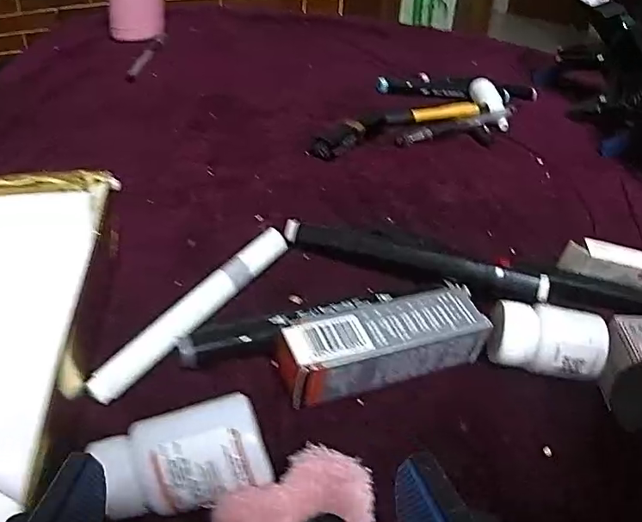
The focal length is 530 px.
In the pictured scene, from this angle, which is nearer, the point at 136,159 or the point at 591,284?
the point at 591,284

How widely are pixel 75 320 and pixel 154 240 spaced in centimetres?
10.9

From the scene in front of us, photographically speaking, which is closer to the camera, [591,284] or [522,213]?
[591,284]

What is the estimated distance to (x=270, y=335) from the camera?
22.8 centimetres

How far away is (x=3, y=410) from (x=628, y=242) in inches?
16.59

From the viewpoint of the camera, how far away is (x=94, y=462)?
103mm

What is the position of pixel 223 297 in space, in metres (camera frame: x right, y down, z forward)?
(-0.047, 0.017, 0.252)

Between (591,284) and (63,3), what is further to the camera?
(63,3)

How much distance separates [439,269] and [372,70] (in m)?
0.35

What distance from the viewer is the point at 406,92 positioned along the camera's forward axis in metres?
0.50

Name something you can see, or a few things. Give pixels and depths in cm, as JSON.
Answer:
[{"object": "white pill bottle", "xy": [190, 454], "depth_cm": 16.1}, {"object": "purple tablecloth", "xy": [255, 157], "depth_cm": 37.7}]

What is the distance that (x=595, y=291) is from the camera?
291 millimetres

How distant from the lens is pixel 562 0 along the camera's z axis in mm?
4107

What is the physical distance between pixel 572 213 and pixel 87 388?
1.170ft

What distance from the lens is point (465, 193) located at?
0.38 m

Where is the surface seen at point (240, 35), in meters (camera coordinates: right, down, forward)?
(-0.090, -0.276, 0.599)

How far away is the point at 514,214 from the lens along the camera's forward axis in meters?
0.36

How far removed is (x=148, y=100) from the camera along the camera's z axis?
0.44 m
